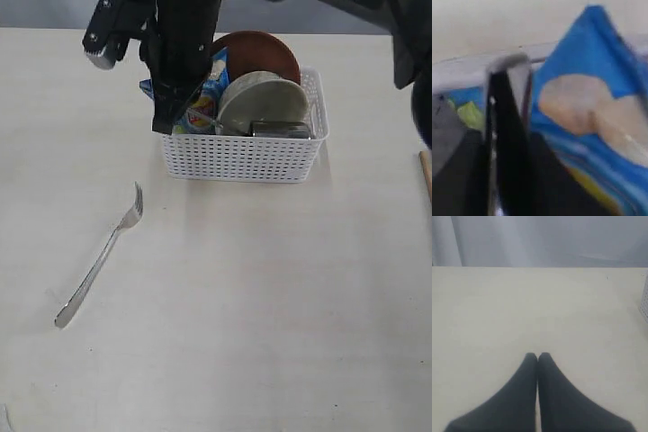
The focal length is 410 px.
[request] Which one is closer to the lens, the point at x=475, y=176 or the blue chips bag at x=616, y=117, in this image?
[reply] point at x=475, y=176
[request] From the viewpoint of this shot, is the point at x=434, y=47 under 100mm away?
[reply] Nope.
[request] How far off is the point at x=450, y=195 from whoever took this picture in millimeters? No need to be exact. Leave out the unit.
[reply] 81
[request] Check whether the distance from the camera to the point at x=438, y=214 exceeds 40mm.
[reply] Yep.
